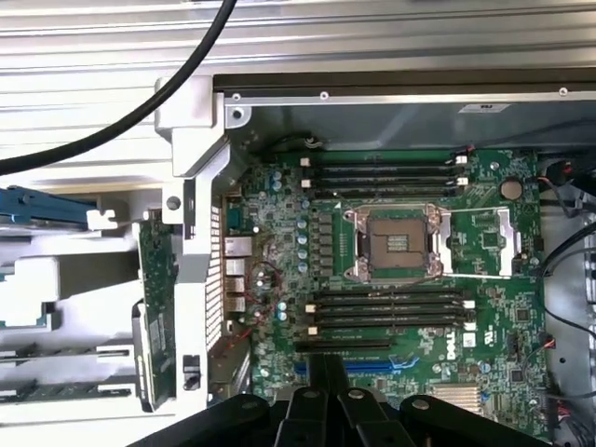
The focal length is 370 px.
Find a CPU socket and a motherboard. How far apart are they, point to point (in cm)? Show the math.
CPU socket: pixel (400, 239), depth ≈ 35.4 cm
Motherboard: pixel (392, 261), depth ≈ 35.2 cm
Offset across the image ≈ 2.2 cm
Depth offset = 35.4 − 35.2 = 0.2 cm
Distance = √(offset across the image² + depth offset²) = √(2.2² + 0.2²) = 2.2 cm
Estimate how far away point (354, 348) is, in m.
0.35
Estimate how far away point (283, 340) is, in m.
0.35
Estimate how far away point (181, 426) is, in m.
0.09
